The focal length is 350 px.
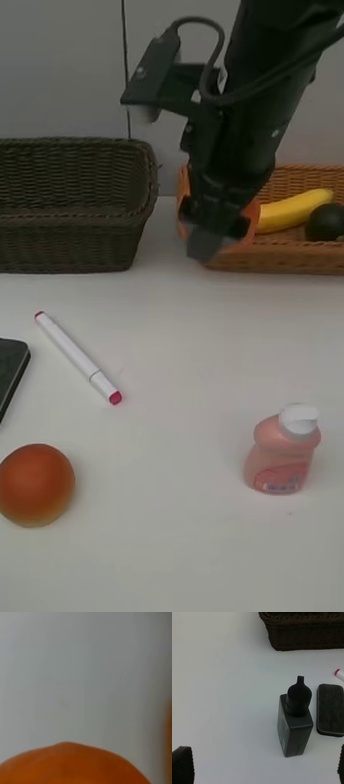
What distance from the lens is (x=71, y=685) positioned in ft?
0.876

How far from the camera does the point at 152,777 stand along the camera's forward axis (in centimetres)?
29.7

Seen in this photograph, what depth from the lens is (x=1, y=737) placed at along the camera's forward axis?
256 mm

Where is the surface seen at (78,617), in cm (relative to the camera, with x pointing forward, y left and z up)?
(26.2, 0.5, 5.8)

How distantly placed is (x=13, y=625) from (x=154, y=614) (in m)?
0.106

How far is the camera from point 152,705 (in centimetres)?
28.9

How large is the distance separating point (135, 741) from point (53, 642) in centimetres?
10.2

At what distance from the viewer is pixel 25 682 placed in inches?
10.09

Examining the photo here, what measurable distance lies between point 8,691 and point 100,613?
0.286 ft

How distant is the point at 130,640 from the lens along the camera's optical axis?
27.6 centimetres

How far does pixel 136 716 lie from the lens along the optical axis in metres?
0.286

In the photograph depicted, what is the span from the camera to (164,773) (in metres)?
0.300

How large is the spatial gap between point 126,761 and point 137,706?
1.76 inches

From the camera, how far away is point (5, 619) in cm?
24.6

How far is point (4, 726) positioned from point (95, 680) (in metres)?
0.076

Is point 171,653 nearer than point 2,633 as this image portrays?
No

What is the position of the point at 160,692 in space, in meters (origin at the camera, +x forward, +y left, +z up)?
(0.289, -0.058, 0.004)

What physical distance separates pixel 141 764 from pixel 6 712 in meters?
0.118

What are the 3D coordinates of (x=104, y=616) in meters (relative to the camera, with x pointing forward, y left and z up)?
(0.267, -0.013, 0.059)
